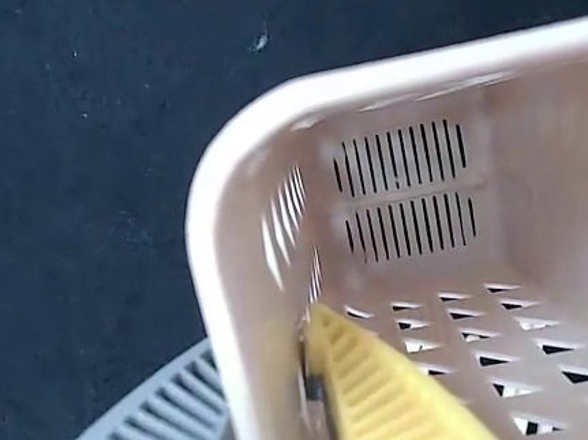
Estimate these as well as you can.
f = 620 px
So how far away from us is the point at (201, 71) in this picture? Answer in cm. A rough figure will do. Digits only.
21
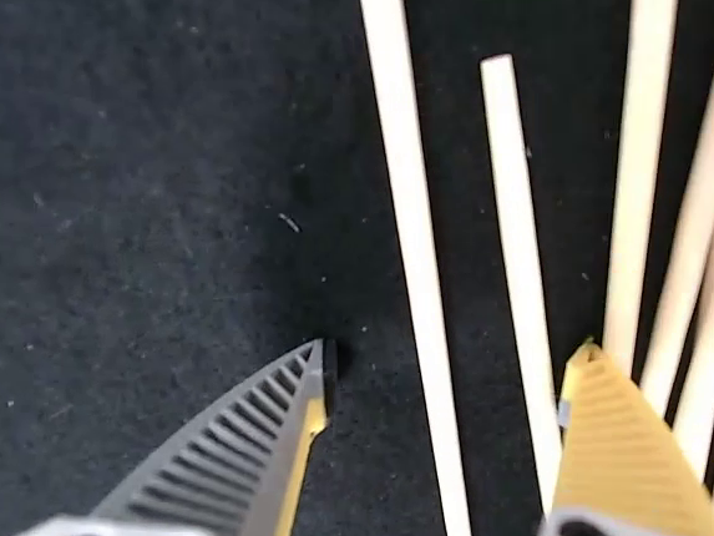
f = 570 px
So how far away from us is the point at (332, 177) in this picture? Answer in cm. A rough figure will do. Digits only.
9
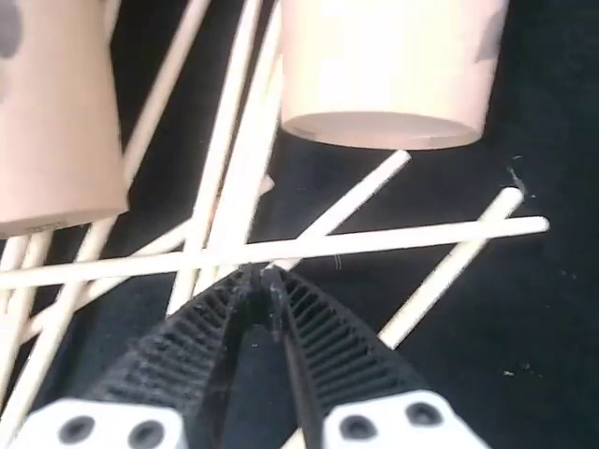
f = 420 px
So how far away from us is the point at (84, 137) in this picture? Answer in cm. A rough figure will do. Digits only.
10
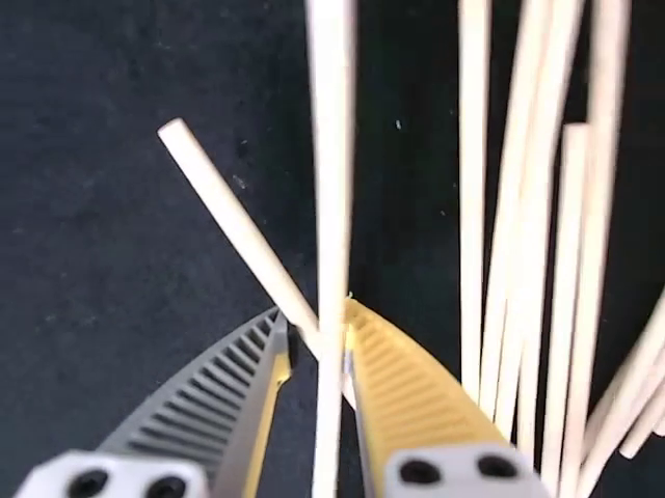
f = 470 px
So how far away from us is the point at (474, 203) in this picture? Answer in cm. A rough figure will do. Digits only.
13
